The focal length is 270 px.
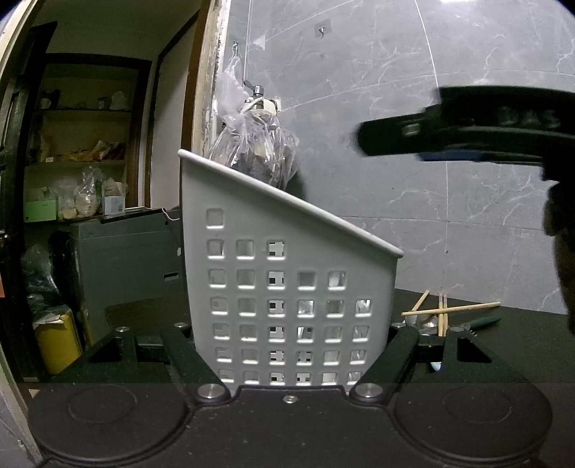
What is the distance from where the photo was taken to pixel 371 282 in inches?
3.63

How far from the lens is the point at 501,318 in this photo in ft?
1.044

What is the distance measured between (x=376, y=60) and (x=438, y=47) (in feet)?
0.497

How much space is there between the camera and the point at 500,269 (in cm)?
37.7

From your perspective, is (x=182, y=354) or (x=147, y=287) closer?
(x=182, y=354)

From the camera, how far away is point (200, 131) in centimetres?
75.0

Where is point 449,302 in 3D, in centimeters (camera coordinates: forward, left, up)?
(42.3, -28.8, -10.2)

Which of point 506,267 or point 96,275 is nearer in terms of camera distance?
point 506,267

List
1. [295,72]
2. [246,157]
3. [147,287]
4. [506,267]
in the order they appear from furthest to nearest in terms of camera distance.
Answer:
1. [147,287]
2. [295,72]
3. [246,157]
4. [506,267]

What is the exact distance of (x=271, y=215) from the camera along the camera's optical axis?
0.089m

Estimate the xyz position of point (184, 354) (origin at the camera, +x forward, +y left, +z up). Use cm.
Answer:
(8.0, 3.5, -3.6)

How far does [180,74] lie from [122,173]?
80.8cm

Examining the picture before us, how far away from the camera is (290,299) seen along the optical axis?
94mm

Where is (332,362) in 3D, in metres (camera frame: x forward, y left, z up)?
(0.099, -0.017, -0.045)

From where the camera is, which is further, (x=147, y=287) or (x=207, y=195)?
(x=147, y=287)

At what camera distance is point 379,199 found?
1.766 ft

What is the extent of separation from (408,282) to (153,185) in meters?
1.567

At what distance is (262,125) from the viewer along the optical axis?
1.829 ft

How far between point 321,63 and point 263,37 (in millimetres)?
310

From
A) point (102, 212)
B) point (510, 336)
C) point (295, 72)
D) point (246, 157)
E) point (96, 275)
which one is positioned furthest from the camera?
point (102, 212)

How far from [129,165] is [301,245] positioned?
1931 mm

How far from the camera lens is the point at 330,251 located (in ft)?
0.296

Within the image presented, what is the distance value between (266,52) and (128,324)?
0.839 m
